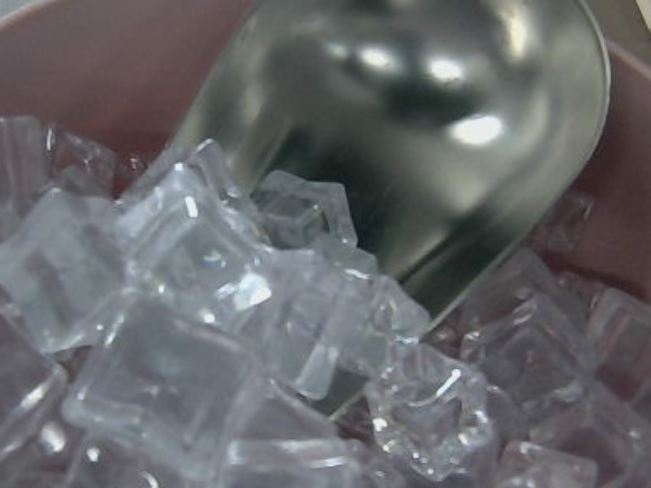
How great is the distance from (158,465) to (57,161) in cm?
10.8

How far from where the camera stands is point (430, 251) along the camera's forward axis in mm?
203

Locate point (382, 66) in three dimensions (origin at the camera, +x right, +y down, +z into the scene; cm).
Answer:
(1.5, -4.8, 21.4)

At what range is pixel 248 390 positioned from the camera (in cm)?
14.6

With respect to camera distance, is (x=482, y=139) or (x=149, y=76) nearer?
(x=482, y=139)

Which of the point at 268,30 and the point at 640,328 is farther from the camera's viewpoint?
the point at 268,30

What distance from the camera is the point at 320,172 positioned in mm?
211

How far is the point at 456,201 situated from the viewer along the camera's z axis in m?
0.20

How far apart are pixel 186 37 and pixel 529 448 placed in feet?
0.51

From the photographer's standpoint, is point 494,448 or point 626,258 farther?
point 626,258

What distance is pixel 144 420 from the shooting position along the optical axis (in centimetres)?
14.3

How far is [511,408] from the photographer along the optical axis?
181 millimetres

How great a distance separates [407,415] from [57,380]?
0.248 ft

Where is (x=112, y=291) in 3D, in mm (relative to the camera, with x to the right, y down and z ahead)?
(-44, 10, 160)

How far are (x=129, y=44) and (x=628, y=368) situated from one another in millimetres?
164

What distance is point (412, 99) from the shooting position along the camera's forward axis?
0.21 meters

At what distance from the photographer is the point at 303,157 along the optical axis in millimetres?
213

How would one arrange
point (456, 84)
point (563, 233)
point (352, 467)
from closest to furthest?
point (352, 467), point (456, 84), point (563, 233)

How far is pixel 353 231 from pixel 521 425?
0.211 feet

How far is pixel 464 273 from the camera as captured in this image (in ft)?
0.65

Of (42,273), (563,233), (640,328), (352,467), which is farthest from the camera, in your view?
(563,233)

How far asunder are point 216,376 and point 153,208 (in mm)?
44

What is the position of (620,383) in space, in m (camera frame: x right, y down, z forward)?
(0.069, 0.033, 0.188)
